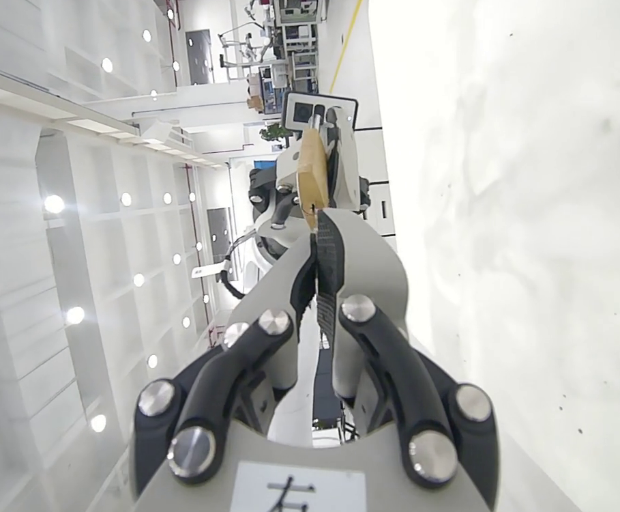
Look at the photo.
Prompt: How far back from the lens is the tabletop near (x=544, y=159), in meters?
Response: 0.217 m

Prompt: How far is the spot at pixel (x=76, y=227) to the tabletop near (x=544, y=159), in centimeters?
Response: 464.8 cm

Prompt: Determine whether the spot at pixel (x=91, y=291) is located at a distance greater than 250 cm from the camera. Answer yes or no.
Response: yes

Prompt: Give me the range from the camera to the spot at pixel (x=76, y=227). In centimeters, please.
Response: 376.7 cm

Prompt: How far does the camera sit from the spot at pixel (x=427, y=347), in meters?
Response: 0.517 m

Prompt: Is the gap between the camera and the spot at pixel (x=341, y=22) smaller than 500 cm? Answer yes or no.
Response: yes

